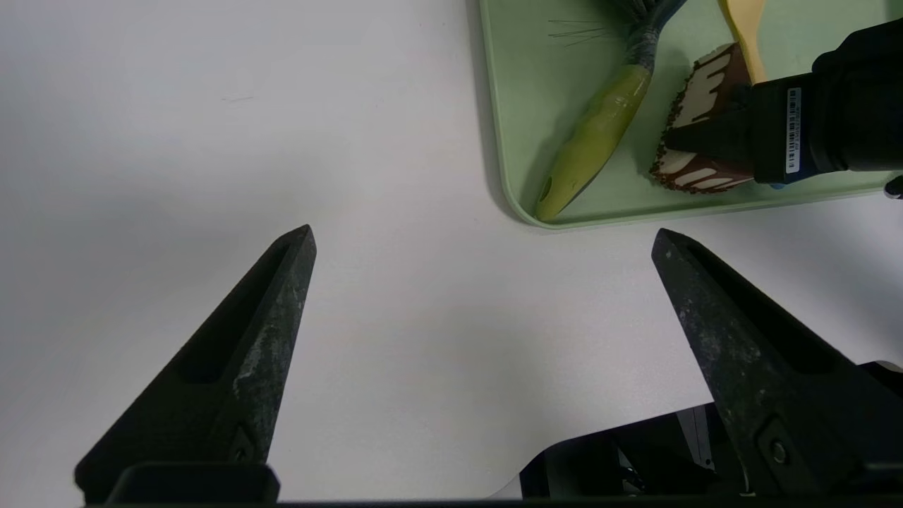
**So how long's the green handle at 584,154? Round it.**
approximately 12 cm

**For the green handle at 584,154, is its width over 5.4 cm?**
no

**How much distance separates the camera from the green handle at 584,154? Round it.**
approximately 28 cm

